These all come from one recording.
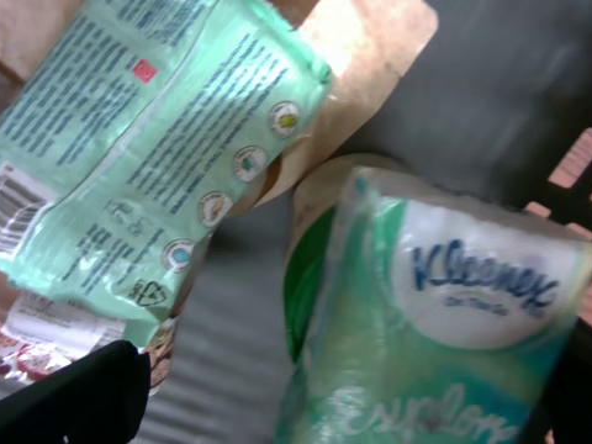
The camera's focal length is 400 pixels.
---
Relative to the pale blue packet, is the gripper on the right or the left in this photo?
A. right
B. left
A.
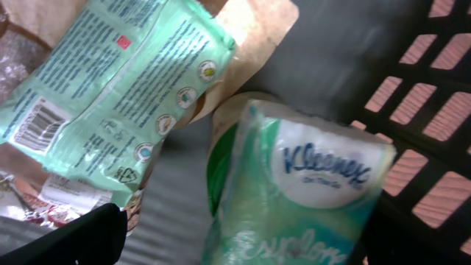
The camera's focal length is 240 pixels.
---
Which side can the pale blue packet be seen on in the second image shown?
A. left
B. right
A.
